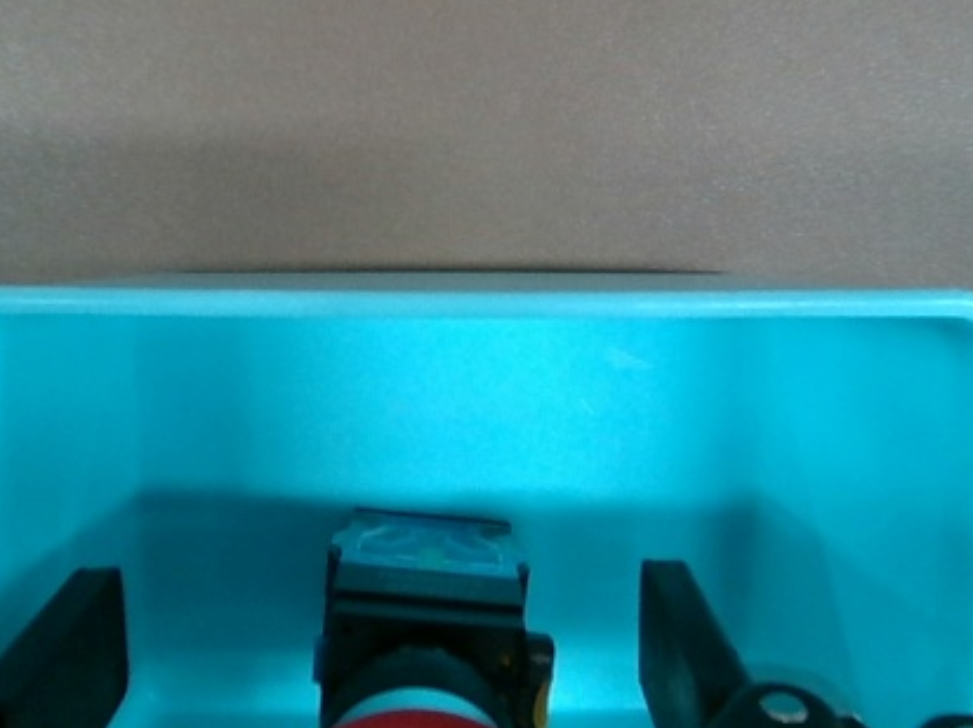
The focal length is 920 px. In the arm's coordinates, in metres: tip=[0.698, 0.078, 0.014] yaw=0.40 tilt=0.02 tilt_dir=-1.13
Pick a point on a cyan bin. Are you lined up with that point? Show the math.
Cyan bin: at (437, 340)
Spot straight below the gripper: (385, 588)
Gap right in the picture ≈ 0.010 m
Gap up in the picture ≈ 0.039 m
Picture right, in the arm's axes = (cos(yaw), sin(yaw)) = (cos(0.40), sin(0.40)) = (0.921, 0.389)
Picture up, in the arm's axes = (-sin(yaw), cos(yaw)) = (-0.389, 0.921)
Move = gap right · picture right + gap up · picture up = 0.010 · (0.921, 0.389) + 0.039 · (-0.389, 0.921) = (-0.006, 0.040) m
Target = tip + move = (0.698, 0.078) + (-0.006, 0.040) = (0.692, 0.118) m
Distance to move = √((-0.006)² + 0.040²) = 0.040 m
Lined up (within 0.02 m)? 0.040 ≥ 0.02, so no
